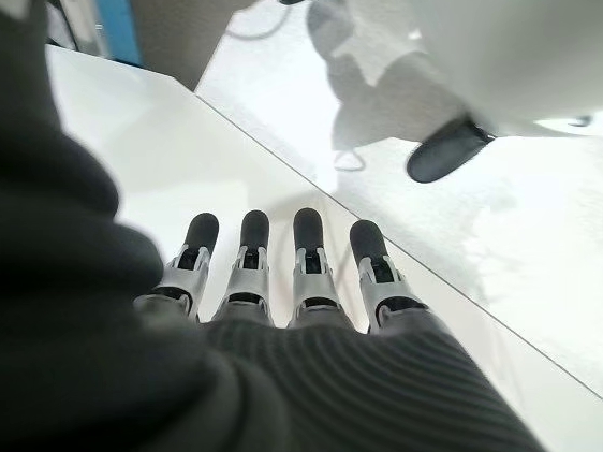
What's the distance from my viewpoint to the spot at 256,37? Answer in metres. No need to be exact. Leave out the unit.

0.54

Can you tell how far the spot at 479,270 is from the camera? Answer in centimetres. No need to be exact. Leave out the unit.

55

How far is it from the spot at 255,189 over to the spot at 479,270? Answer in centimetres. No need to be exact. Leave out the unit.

40

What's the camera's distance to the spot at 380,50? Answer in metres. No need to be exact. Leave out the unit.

0.51

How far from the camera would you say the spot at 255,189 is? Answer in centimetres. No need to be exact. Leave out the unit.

37

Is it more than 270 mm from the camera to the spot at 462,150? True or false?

True.

